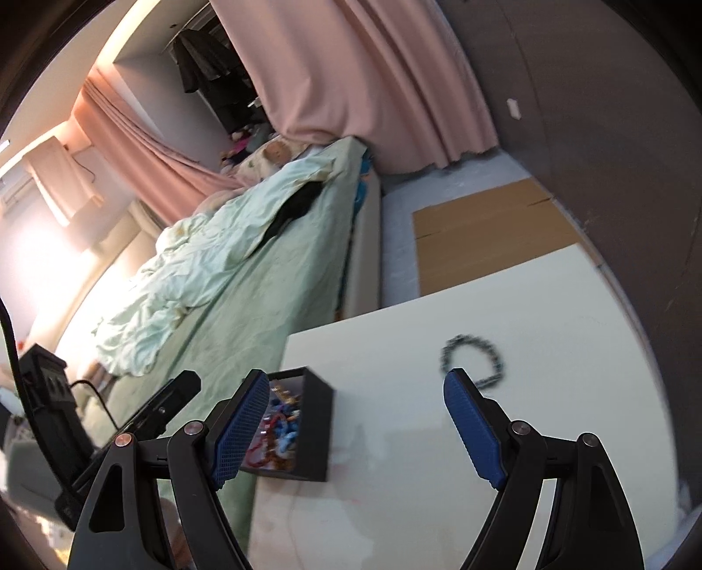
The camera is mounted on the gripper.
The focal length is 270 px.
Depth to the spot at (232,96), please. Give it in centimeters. Around 147.9 centimeters
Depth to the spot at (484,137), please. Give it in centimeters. Around 122.6 centimeters
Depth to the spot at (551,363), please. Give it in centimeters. Around 19.8 centimeters
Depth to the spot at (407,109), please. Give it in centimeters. Around 117.7 centimeters
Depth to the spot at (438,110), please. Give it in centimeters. Around 113.6 centimeters
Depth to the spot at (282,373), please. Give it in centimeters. Around 28.6 centimeters
